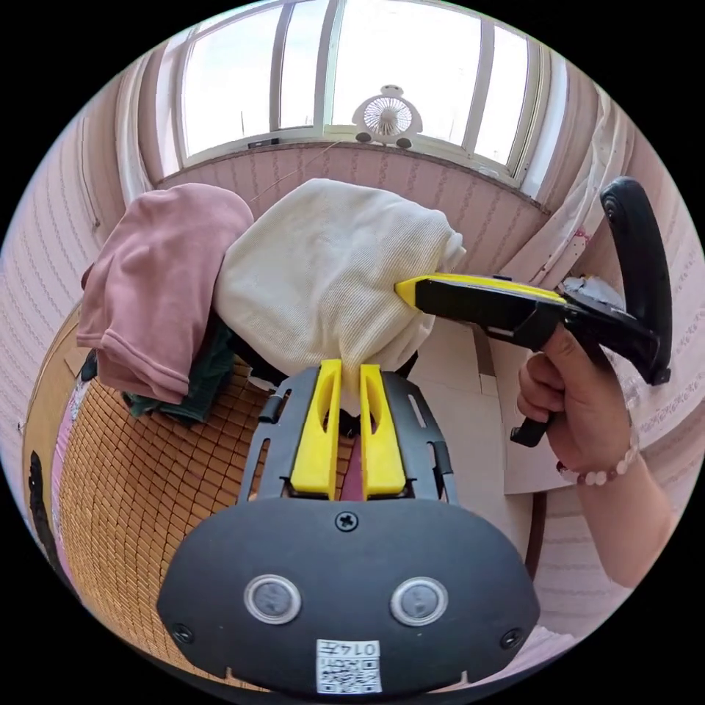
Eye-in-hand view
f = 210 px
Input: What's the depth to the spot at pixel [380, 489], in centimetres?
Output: Approximately 6 centimetres
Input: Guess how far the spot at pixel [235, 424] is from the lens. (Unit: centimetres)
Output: Approximately 33 centimetres
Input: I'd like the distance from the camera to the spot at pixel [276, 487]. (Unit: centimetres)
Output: Approximately 6 centimetres
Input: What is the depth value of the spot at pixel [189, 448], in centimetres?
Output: Approximately 29 centimetres
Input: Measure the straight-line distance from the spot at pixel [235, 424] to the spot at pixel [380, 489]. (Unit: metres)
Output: Approximately 0.36 metres
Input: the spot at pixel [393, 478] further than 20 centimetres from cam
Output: No
